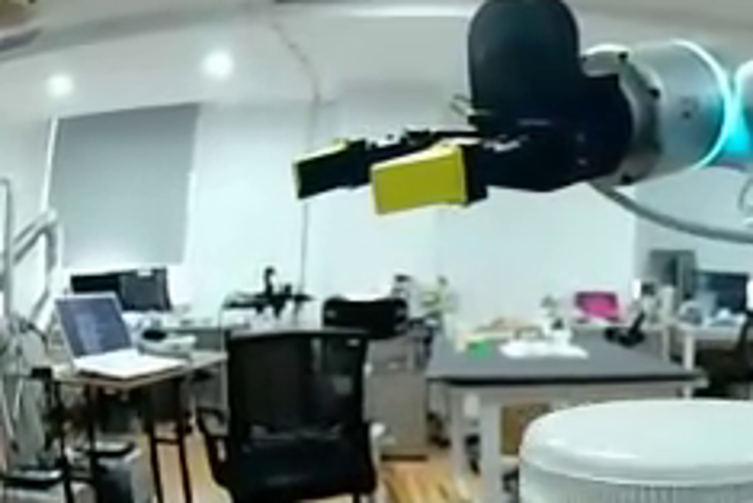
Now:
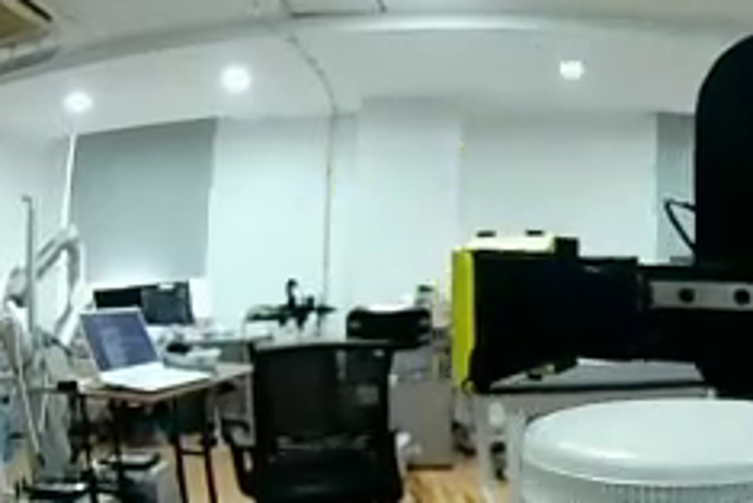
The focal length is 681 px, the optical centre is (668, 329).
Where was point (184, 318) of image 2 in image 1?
[161, 305]
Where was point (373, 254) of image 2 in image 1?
[351, 242]
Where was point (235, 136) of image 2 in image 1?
[217, 121]
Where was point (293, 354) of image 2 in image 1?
[269, 341]
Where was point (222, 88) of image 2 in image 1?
[204, 73]
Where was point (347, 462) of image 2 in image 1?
[321, 453]
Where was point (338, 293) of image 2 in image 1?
[314, 281]
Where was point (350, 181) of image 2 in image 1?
hidden
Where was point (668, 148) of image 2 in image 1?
hidden
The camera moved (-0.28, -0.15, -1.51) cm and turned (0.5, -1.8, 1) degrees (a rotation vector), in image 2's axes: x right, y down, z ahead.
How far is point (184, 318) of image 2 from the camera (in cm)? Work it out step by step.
Same point in image 1: (161, 305)
Lens distortion: too large to triangulate
Estimated depth ≈ 338.8 cm
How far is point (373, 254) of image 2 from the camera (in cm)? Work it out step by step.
Same point in image 1: (351, 242)
Lens distortion: too large to triangulate
Estimated depth ≈ 364.3 cm
